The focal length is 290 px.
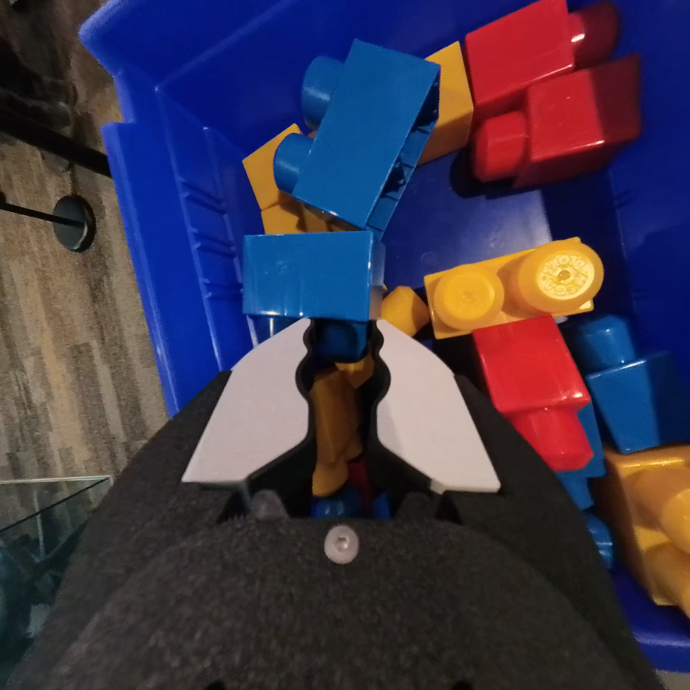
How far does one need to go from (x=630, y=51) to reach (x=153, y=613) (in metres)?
0.226

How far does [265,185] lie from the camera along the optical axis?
0.163 m

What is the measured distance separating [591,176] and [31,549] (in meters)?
2.115

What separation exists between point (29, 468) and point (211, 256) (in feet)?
7.835

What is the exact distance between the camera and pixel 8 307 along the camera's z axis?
153.4 cm

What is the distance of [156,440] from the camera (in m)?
0.070

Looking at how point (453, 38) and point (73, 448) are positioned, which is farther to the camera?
point (73, 448)

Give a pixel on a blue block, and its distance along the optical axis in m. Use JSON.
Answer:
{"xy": [308, 276], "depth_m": 0.129}

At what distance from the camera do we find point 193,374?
0.122 m

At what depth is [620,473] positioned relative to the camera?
0.123 meters

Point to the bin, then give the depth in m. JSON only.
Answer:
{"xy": [209, 187], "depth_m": 0.146}

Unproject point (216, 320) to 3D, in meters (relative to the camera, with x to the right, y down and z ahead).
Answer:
(-0.060, -0.011, 0.136)

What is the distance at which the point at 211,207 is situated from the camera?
0.145m

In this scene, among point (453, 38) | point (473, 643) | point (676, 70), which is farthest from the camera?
point (453, 38)

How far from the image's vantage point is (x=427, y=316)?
15.5 centimetres

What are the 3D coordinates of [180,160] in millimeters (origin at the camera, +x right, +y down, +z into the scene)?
(-76, -85, 133)

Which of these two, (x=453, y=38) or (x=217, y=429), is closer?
(x=217, y=429)

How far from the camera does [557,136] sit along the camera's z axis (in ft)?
0.401

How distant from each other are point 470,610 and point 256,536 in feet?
0.115
